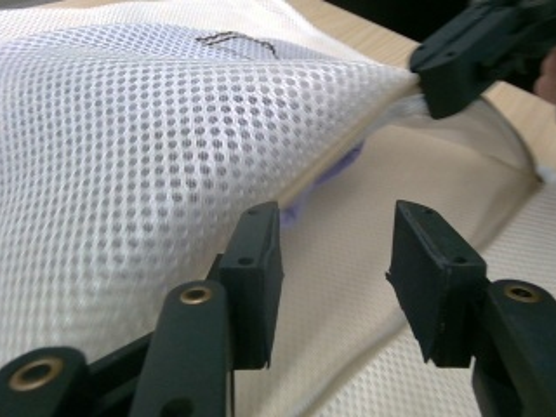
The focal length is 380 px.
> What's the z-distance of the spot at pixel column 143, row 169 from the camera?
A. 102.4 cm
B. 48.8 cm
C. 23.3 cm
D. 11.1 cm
D
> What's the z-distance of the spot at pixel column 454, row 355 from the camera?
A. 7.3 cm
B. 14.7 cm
A
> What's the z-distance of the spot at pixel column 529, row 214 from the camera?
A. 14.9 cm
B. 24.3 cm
B
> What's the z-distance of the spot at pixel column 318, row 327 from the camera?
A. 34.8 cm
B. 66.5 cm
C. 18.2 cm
C
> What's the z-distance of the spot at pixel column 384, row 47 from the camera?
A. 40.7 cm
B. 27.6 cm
A
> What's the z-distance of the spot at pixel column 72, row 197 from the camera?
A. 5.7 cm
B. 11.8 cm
B
